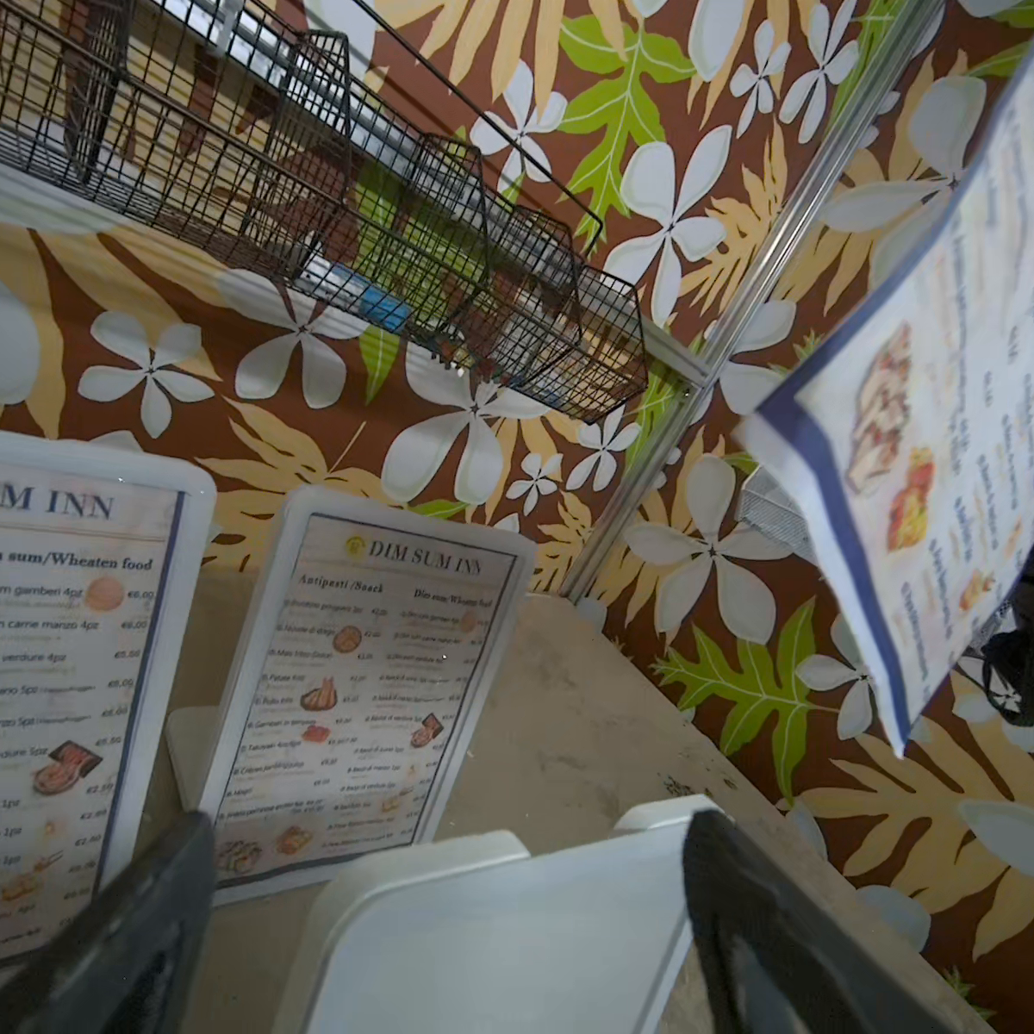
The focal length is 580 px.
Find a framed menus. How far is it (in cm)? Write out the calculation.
Location: (379, 622)
Edges: (296, 885), (414, 514)
Size in the image = sqrt((414 - 296)^2 + (885 - 514)^2) = 389 px
True size: about 21.7 cm
Depth = focal length * true size / size in the image = 580 * 21.7 / 389 = 32.4 cm
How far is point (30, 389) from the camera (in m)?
0.426
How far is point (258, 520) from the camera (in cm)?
59.4
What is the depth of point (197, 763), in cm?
36.8
